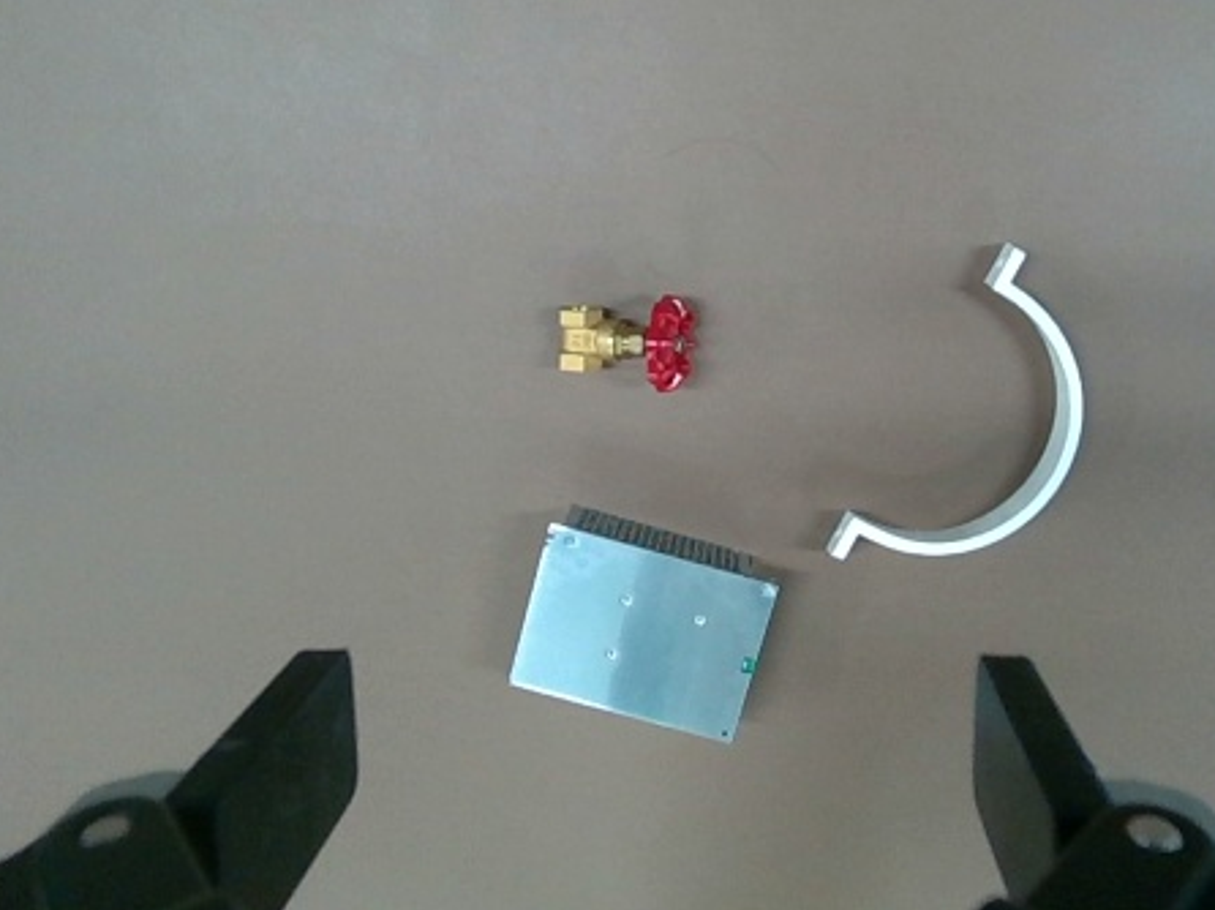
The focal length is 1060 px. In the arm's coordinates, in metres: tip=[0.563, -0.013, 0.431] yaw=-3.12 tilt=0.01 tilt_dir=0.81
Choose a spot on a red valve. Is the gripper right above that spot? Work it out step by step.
Red valve: at (671, 336)
Going straight down, the gripper lands at: (720, 349)
Error right in the picture ≈ -0.025 m
Error up in the picture ≈ 0.014 m
Picture right, in the arm's axes = (cos(yaw), sin(yaw)) = (cos(-3.12), sin(-3.12)) = (-1.000, -0.022)
Picture up, in the arm's axes = (-sin(yaw), cos(yaw)) = (0.022, -1.000)
Move = error right · picture right + error up · picture up = -0.025 · (-1.000, -0.022) + 0.014 · (0.022, -1.000) = (0.025, -0.013) m
Goal = tip + move = (0.563, -0.013) + (0.025, -0.013) = (0.588, -0.026) m
Length of the move = √(0.025² + (-0.013)²) = 0.028 m
Lined up (within 0.02 m)? 0.028 ≥ 0.02, so no
